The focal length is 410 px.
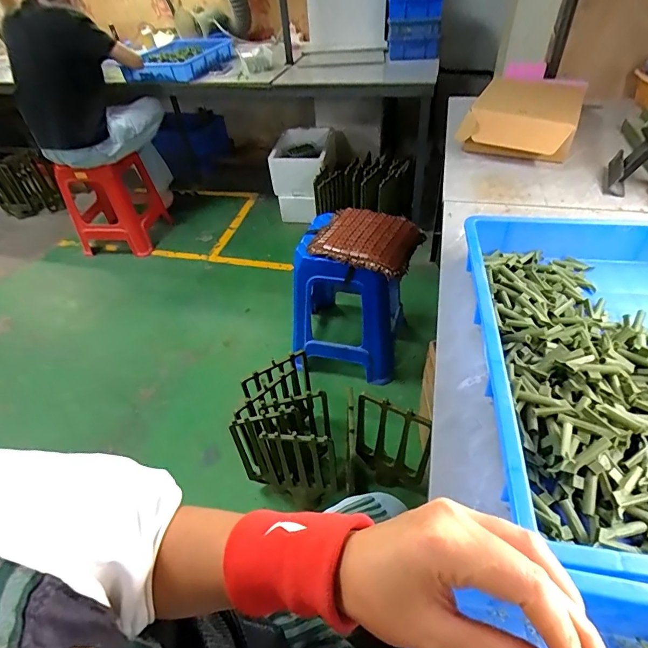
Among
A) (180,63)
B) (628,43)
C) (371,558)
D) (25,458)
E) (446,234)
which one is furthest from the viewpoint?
(180,63)

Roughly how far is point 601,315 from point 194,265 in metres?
1.79

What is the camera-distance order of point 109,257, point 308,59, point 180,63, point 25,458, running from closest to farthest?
point 25,458 → point 180,63 → point 308,59 → point 109,257

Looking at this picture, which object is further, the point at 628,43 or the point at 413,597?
the point at 628,43

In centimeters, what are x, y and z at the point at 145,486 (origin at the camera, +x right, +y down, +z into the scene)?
(-15.0, 13.6, 34.1)

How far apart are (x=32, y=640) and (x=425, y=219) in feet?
6.94

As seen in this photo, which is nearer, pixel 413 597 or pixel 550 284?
pixel 413 597

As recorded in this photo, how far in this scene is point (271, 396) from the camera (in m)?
1.06

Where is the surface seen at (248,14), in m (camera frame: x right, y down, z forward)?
(-0.375, -1.532, 2.012)

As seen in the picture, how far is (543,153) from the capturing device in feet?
3.30

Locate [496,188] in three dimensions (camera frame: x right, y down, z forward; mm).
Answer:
(401, -313, 944)

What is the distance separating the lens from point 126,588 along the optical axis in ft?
0.90

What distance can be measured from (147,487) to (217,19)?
2.03 metres

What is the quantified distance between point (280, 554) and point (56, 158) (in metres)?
2.37

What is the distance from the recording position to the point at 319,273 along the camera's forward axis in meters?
1.24

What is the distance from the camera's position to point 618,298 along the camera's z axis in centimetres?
65.5

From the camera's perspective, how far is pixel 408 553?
212 millimetres

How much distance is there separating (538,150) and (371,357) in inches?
30.44

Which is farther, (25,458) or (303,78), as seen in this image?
(303,78)

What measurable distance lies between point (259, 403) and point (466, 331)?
1.933 ft

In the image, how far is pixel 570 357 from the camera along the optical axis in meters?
0.50

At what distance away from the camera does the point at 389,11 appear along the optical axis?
5.645ft

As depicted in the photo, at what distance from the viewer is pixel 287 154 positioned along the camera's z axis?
6.775 ft
